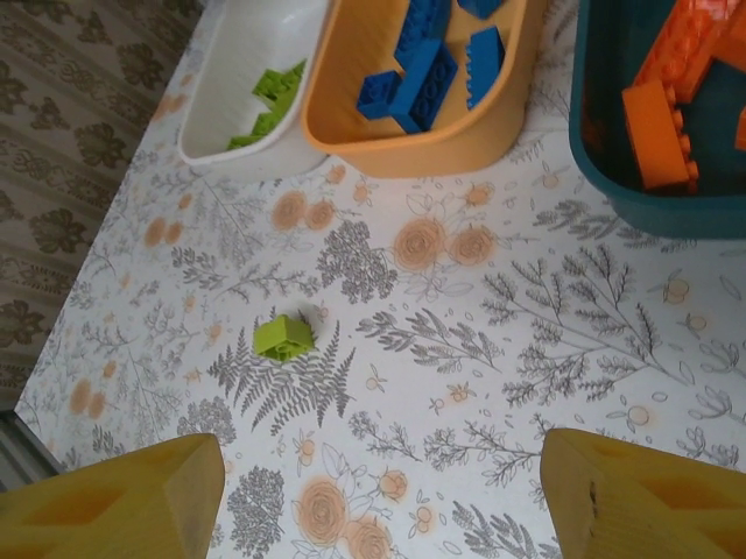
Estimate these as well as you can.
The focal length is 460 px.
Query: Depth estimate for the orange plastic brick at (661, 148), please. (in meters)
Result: The camera sees the orange plastic brick at (661, 148) at a depth of 0.228 meters.
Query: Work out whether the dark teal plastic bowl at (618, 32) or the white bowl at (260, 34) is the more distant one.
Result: Comparing the dark teal plastic bowl at (618, 32) with the white bowl at (260, 34), the object at greater depth is the white bowl.
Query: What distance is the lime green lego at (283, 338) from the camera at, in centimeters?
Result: The lime green lego at (283, 338) sits 32.7 centimeters from the camera.
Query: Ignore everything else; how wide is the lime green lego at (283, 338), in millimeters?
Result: The lime green lego at (283, 338) measures 45 millimeters across.
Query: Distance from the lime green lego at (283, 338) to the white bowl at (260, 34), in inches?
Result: The direct distance between the white bowl at (260, 34) and the lime green lego at (283, 338) works out to 14.6 inches.
